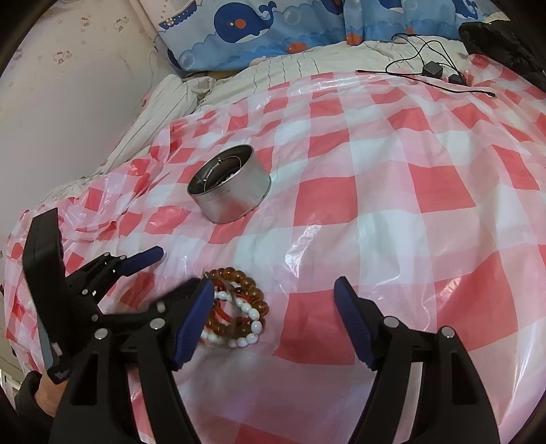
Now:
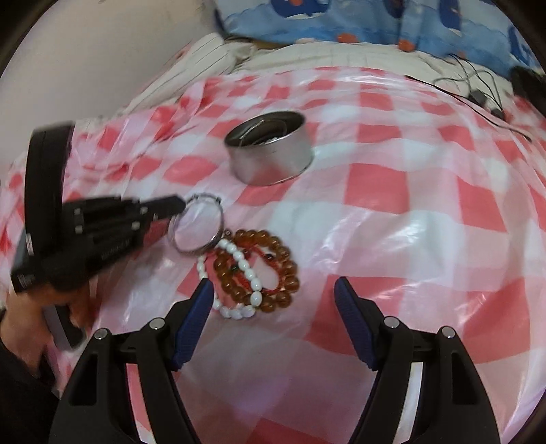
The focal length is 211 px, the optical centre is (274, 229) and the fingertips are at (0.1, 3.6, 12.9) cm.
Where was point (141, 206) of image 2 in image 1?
[129, 260]
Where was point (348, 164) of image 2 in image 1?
[299, 183]
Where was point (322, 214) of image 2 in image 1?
[277, 240]
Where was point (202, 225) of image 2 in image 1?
[182, 269]
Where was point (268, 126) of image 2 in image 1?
[226, 163]
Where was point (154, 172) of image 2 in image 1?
[137, 226]
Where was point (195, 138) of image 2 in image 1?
[167, 187]
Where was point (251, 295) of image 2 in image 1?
[228, 324]
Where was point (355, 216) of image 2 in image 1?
[306, 235]
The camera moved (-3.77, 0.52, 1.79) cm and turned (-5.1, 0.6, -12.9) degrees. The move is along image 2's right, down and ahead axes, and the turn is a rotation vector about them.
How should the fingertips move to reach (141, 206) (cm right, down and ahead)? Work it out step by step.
Same point in image 1: (129, 260)
Lens distortion: too large to triangulate
Depth by eye ~ 16.0 cm
Right of the camera ~ -11.9 cm
Down from the camera ~ -2.0 cm
Offset = (right, down, depth) - fingertips = (-11.9, -2.0, 16.0) - (0.1, 3.6, 12.9) = (-12.0, -5.6, 3.1) cm
If I closed now, would that point be between the fingertips? no
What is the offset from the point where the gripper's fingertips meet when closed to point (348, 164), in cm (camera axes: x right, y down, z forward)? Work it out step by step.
Same point in image 1: (299, 183)
Lens distortion: too large to triangulate
Depth by eye ~ 18.9 cm
Right of the camera ~ 7.3 cm
Down from the camera ~ -6.3 cm
Offset = (right, down, depth) - fingertips = (7.3, -6.3, 18.9) - (0.1, 3.6, 12.9) = (7.2, -9.9, 6.0) cm
If I closed now, would that point be between the fingertips? no
